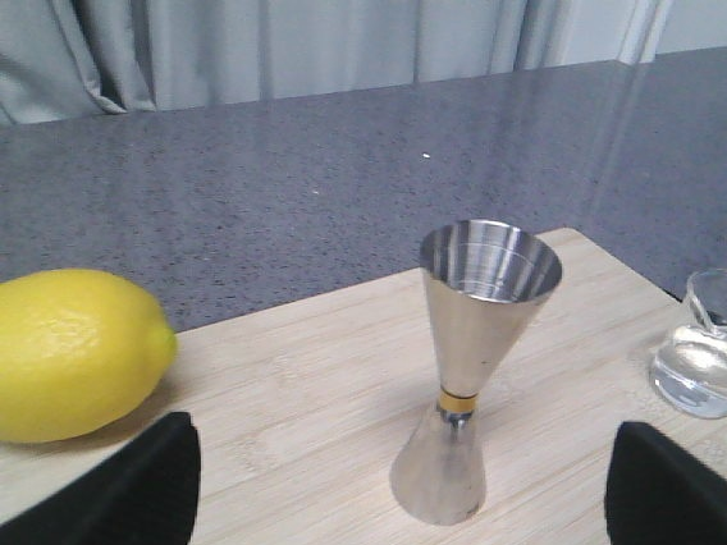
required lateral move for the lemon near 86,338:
left
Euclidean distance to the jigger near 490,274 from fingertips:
11 cm
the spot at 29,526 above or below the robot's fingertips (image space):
below
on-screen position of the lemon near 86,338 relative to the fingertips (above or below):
above
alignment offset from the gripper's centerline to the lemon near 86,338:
left by 12 cm; down by 3 cm
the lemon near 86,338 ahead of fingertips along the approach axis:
11 cm
